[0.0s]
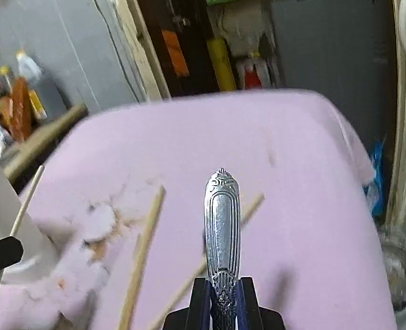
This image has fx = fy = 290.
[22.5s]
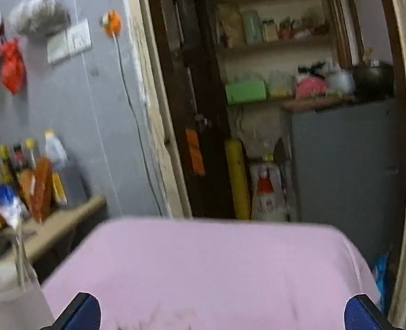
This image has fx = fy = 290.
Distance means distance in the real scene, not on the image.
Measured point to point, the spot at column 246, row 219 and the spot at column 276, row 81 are 94.7 centimetres apart.
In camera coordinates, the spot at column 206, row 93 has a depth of 157.0 centimetres.
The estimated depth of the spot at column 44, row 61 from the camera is 82.0 centimetres.
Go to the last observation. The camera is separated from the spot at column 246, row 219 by 183.7 centimetres.
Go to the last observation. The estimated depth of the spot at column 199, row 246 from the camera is 46.6 centimetres.
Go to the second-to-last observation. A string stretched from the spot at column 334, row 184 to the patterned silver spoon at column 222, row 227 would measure 16.7 centimetres.
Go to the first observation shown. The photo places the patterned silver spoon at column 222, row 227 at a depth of 11.8 centimetres.
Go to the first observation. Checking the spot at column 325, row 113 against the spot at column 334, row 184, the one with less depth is the spot at column 334, row 184.
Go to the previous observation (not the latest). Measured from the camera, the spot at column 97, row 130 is 52.7 centimetres away.
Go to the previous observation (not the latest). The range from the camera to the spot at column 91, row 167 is 41.5 centimetres.
